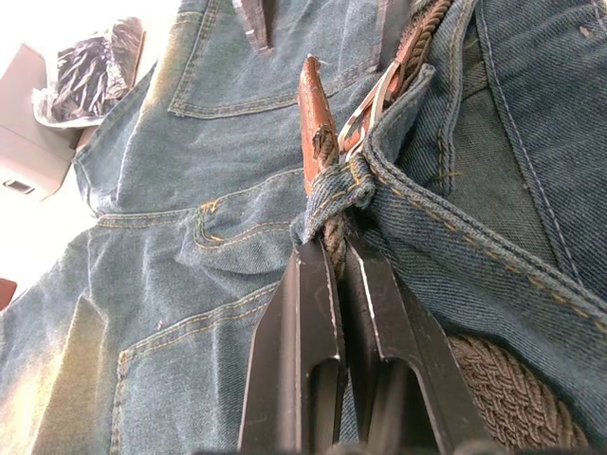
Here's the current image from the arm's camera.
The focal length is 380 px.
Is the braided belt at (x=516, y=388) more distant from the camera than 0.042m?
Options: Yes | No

Yes

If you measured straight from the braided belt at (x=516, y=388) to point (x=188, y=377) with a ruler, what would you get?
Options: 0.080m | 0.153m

0.153m

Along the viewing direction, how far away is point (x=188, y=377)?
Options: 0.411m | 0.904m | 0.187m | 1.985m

0.187m

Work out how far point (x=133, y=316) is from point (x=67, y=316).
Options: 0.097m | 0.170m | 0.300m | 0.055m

0.097m

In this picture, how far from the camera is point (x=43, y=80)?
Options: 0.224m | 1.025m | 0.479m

0.479m

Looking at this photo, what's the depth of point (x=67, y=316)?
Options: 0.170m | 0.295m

0.295m

